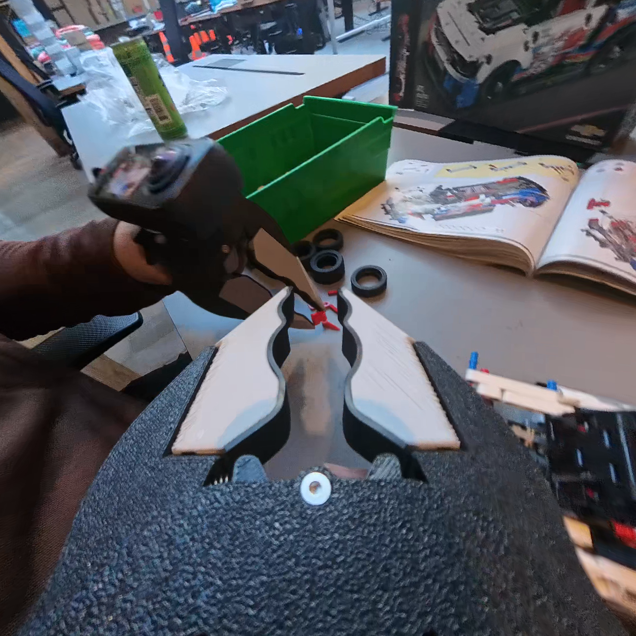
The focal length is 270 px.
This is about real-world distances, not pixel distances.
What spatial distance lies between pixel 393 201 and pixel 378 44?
4.81m

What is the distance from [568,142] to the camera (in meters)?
0.42

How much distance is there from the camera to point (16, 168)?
3601 millimetres

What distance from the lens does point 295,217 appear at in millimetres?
371

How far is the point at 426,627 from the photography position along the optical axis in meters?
0.04

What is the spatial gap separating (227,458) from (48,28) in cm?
460.2

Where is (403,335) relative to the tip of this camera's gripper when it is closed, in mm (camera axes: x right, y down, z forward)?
(33, 20, -52)

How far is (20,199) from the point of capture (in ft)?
9.40

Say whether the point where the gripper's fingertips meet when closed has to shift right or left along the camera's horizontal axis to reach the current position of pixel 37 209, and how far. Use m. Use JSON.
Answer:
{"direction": "left", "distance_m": 2.753}

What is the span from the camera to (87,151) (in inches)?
25.05

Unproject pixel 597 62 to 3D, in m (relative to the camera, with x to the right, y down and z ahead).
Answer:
(0.372, -0.340, 0.355)

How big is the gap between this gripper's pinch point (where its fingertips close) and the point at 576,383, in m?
0.24

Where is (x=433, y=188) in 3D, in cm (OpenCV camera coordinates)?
(17.1, -19.1, 39.4)

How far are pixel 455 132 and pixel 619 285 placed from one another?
0.42 meters

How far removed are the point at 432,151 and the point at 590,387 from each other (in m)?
0.45

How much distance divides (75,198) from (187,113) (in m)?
2.84

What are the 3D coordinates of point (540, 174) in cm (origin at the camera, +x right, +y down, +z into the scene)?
(27.9, -18.0, 33.5)

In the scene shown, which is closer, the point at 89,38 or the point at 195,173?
the point at 195,173

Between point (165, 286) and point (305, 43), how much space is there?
368.6 cm

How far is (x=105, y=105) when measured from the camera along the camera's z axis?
23.92 inches

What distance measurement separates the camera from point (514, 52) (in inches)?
16.51

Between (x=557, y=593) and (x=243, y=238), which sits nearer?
(x=557, y=593)

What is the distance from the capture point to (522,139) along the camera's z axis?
460 millimetres

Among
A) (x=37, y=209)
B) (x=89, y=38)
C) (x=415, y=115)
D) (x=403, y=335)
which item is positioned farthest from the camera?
(x=89, y=38)

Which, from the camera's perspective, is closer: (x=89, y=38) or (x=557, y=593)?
(x=557, y=593)

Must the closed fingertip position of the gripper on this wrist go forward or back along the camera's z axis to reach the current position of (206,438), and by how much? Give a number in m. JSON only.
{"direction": "back", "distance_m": 0.088}

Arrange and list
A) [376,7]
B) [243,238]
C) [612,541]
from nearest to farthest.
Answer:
[612,541]
[243,238]
[376,7]
